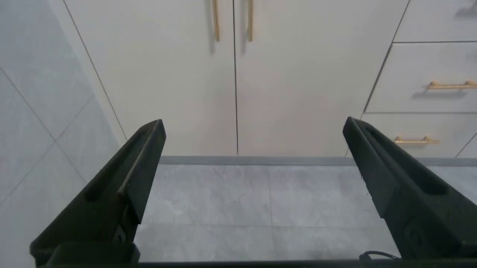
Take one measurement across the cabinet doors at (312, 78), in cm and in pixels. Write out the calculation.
True size ≈ 38.8 cm
Endpoints: (236, 78), (376, 78)
Apparent size = 376 - 236 = 140 px
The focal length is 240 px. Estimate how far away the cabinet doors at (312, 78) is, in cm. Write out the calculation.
Depth = focal length * true size / apparent size = 240 * 38.8 / 140 = 66.5 cm
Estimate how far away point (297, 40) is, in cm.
59.1
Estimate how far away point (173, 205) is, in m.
0.854
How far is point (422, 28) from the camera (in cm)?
56.5
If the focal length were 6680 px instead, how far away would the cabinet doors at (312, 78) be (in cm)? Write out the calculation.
Depth = focal length * true size / apparent size = 6680 * 38.8 / 140 = 1851.3 cm
